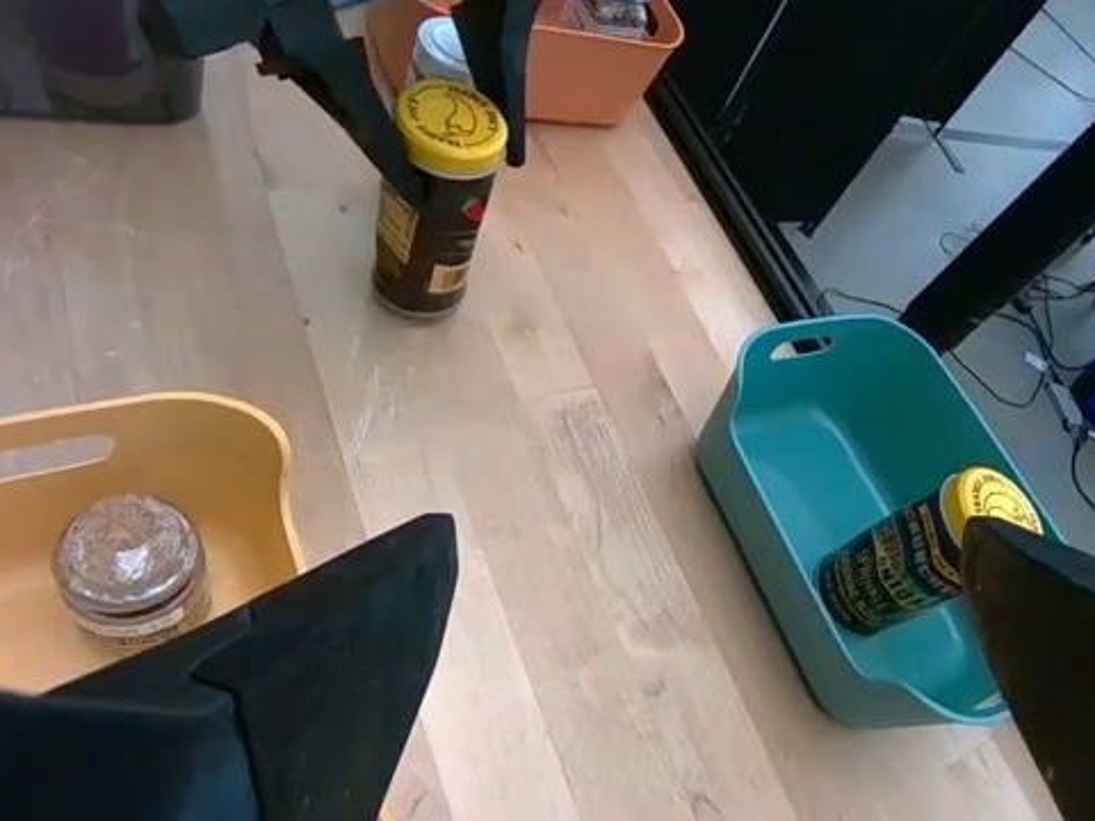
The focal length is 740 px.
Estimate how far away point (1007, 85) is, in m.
3.468
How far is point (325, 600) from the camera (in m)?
0.075
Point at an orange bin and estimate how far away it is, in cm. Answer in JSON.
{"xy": [591, 69], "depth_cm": 49.6}
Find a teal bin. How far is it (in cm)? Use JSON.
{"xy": [845, 425], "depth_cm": 46.1}
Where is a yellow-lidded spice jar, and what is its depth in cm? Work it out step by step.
Location: (890, 578)
Edge pixels: (901, 511), (955, 596)
Size in the image = sqrt((955 - 901)^2 + (596 - 511)^2) = 101 px
Real size ≈ 4.4 cm
Depth = focal length * real size / size in the image = 740 * 4.4 / 101 = 32.2 cm
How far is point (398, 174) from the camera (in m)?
0.309
